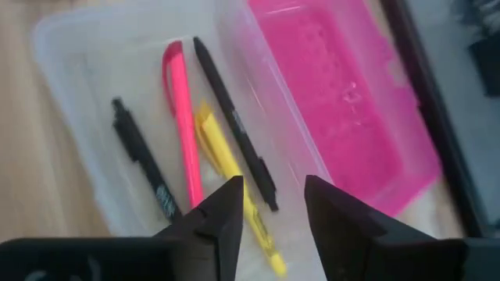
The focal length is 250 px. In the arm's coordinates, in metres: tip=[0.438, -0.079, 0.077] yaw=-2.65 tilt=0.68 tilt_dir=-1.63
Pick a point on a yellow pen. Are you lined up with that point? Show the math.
Yellow pen: at (226, 168)
Where the gripper would land if it went straight down: (219, 189)
Error right in the image: about 0.002 m
Error up in the image: about 0.015 m
Image right, in the arm's axes = (cos(yaw), sin(yaw)) = (cos(-2.65), sin(-2.65)) = (-0.882, -0.472)
Image up, in the arm's axes = (-sin(yaw), cos(yaw)) = (0.472, -0.882)
Move = error right * image right + error up * image up = 0.002 * (-0.882, -0.472) + 0.015 * (0.472, -0.882) = (0.005, -0.014) m
Goal = tip + move = (0.438, -0.079) + (0.005, -0.014) = (0.443, -0.093) m
Length of the move = sqrt(0.005^2 + (-0.014)^2) = 0.015 m
Lined up (within 0.02 m)? 0.015 < 0.02, so yes
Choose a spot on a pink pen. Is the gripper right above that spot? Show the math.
Pink pen: at (182, 116)
Where the gripper would land if it went straight down: (219, 189)
Error right in the image: about -0.031 m
Error up in the image: about 0.048 m
Image right, in the arm's axes = (cos(yaw), sin(yaw)) = (cos(-2.65), sin(-2.65)) = (-0.882, -0.472)
Image up, in the arm's axes = (-sin(yaw), cos(yaw)) = (0.472, -0.882)
Move = error right * image right + error up * image up = -0.031 * (-0.882, -0.472) + 0.048 * (0.472, -0.882) = (0.050, -0.028) m
Goal = tip + move = (0.438, -0.079) + (0.050, -0.028) = (0.488, -0.107) m
Length of the move = sqrt(0.050^2 + (-0.028)^2) = 0.057 m
Lined up (within 0.02 m)? 0.057 >= 0.02, so no
